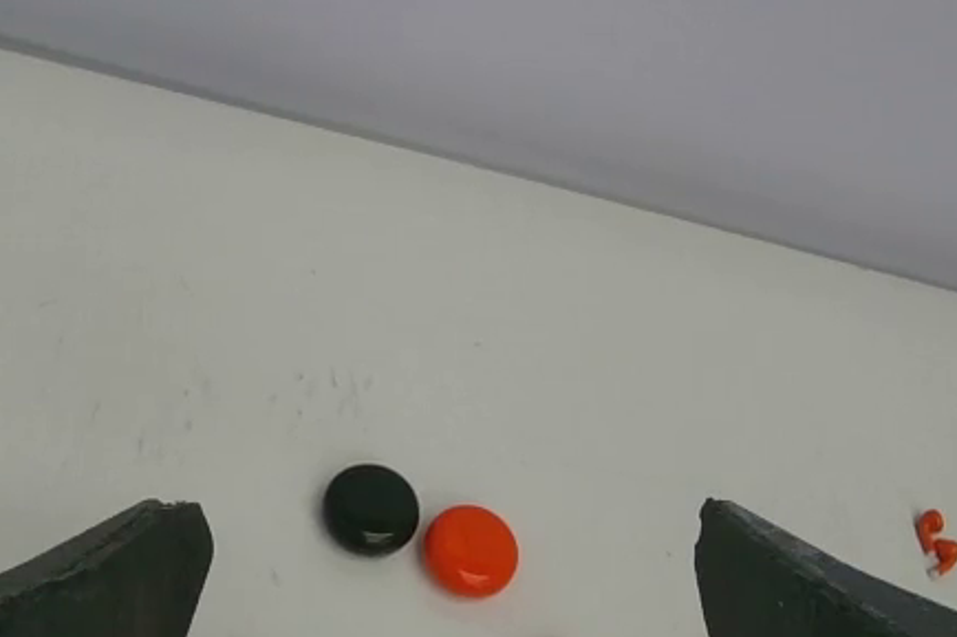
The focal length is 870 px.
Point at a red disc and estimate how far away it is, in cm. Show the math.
Location: (470, 545)
Edge pixels: (424, 551), (517, 551)
Span in the image = 517 - 424 = 93 px
True span ≈ 4.8 cm
Depth = focal length * true span / span in the image = 870 * 4.8 / 93 = 44.9 cm
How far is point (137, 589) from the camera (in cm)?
12.5
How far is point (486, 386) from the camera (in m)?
0.52
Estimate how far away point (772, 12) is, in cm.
57.2
